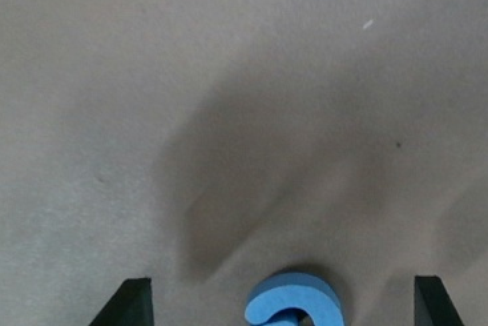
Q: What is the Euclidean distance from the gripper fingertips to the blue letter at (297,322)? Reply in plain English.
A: The Euclidean distance from the gripper fingertips to the blue letter at (297,322) is 1.0 centimeters.
